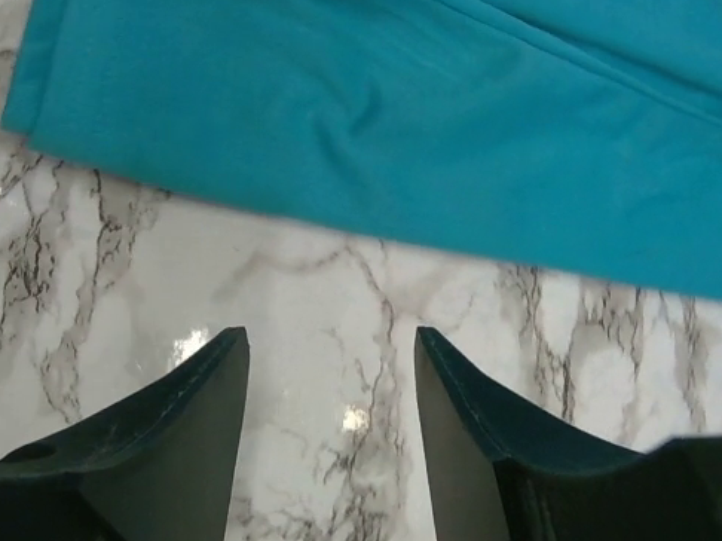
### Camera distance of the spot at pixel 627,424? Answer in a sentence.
In camera coordinates, the spot at pixel 627,424 has a depth of 322 mm.

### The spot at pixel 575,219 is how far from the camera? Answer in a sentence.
From the lens, the spot at pixel 575,219 is about 272 mm away.

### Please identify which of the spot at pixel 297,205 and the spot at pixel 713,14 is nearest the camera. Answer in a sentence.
The nearer to the camera, of the spot at pixel 297,205 and the spot at pixel 713,14, is the spot at pixel 297,205.

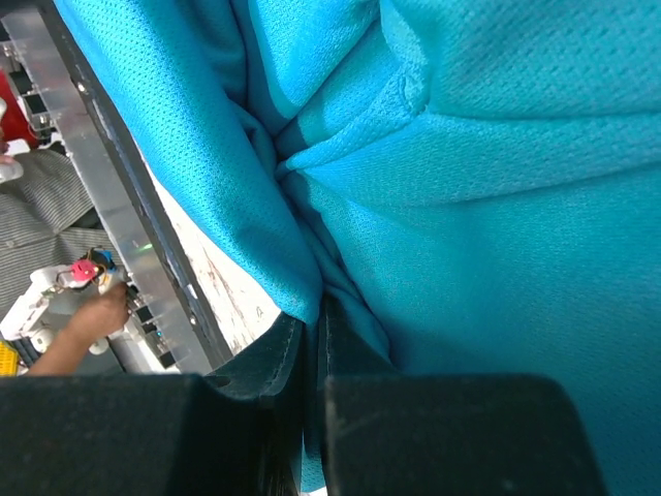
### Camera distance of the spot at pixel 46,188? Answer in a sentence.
In camera coordinates, the spot at pixel 46,188 has a depth of 916 mm.

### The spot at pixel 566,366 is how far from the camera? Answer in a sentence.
From the lens, the spot at pixel 566,366 is about 82 mm away.

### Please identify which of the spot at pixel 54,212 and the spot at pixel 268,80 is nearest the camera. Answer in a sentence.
The nearer to the camera, of the spot at pixel 54,212 and the spot at pixel 268,80, is the spot at pixel 268,80.

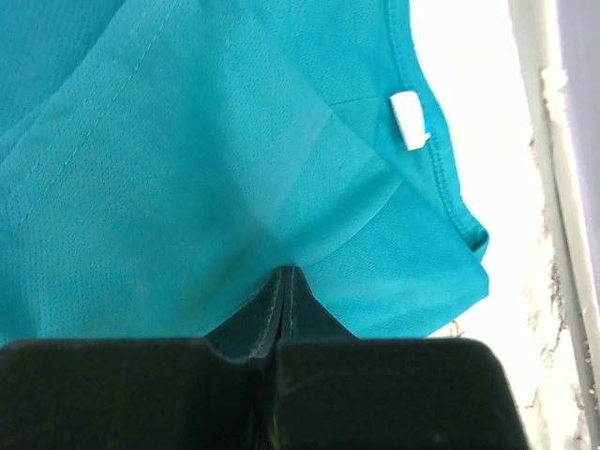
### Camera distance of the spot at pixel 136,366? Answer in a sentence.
In camera coordinates, the spot at pixel 136,366 has a depth of 33 mm.

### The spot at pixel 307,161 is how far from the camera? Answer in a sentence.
From the lens, the spot at pixel 307,161 is about 153 mm away.

